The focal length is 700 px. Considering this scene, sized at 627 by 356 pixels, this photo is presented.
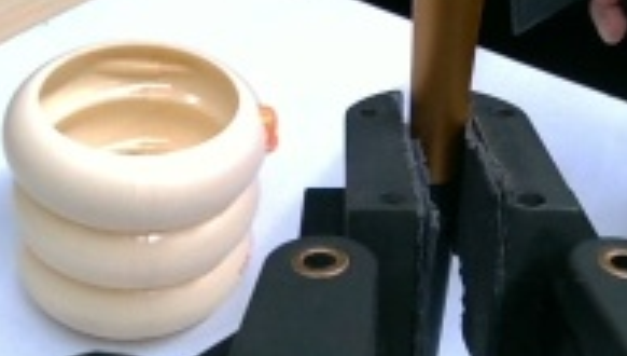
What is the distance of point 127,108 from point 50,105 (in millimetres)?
36

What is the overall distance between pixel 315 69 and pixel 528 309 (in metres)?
0.441

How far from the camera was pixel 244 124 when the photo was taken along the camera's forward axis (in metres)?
0.285

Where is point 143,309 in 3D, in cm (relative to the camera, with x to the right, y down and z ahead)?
(-6.9, 5.3, 30.3)

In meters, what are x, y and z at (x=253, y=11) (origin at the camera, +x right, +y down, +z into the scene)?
(-0.047, -0.134, 0.557)

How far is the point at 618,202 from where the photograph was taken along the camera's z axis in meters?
0.442

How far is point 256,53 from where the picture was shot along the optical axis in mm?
512

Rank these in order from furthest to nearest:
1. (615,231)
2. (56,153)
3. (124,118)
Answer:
(615,231)
(124,118)
(56,153)

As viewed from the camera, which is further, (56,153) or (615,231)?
(615,231)

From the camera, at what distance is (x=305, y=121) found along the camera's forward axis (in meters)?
0.462

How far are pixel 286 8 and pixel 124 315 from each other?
0.337m

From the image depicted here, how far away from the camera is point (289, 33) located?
540 millimetres

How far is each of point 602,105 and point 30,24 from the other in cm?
44.1

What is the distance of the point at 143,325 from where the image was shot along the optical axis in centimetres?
30.8

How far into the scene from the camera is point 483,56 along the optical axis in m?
0.558

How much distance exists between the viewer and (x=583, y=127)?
0.501m

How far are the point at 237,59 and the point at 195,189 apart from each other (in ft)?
0.826

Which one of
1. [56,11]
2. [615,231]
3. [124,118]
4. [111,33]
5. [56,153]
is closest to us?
[56,153]

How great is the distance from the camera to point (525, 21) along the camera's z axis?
0.957 ft

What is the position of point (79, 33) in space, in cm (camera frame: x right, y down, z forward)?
(-16.3, -10.1, 49.7)

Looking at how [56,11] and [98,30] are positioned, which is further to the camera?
[56,11]

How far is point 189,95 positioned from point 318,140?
5.34 inches

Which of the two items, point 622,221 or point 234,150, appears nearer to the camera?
point 234,150
